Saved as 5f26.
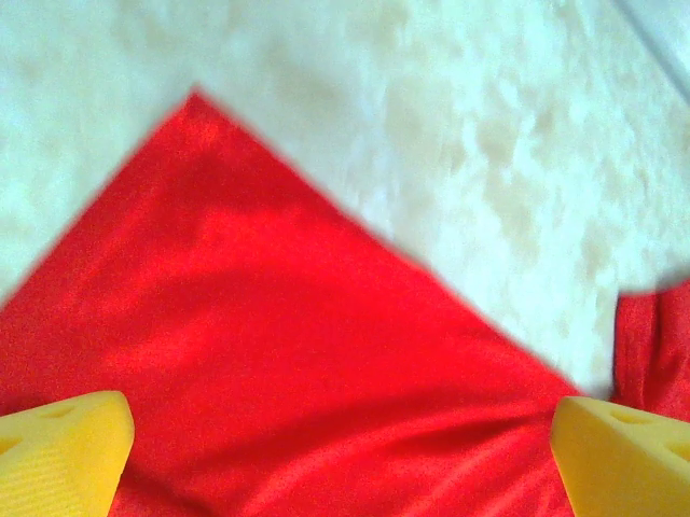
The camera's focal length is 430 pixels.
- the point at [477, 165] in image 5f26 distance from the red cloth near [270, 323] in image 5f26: 17.9 cm.
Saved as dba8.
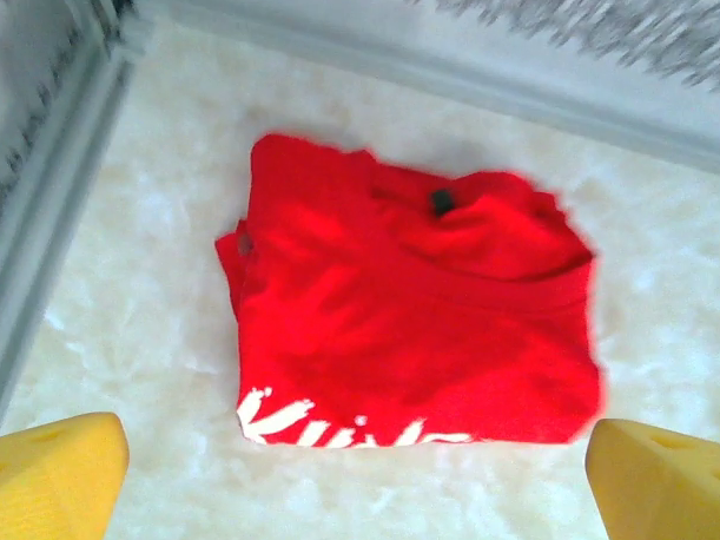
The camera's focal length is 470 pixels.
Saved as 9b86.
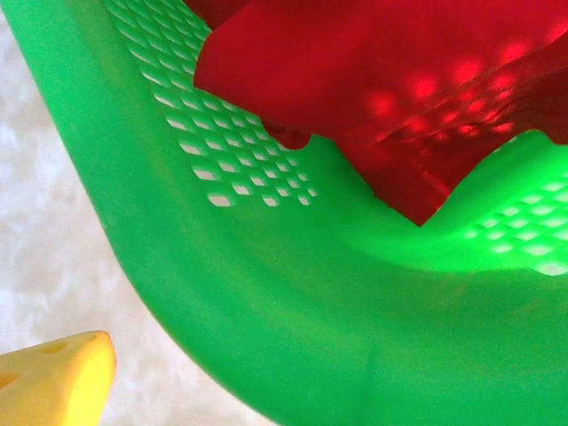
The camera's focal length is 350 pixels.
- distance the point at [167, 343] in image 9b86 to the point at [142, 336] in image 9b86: 1.5 cm.
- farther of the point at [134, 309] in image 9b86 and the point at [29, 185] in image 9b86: The point at [29, 185] in image 9b86.
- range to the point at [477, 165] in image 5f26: 29.2 cm.
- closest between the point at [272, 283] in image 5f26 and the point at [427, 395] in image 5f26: The point at [272, 283] in image 5f26.
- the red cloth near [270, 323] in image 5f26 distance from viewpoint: 22.1 cm.
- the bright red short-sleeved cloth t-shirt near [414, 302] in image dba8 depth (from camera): 27.5 cm.
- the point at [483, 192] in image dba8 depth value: 29.7 cm.
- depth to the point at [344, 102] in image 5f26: 24.9 cm.
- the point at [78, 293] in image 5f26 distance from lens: 18.5 cm.
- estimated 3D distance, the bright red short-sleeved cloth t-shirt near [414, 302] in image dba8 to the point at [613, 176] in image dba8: 23.2 cm.
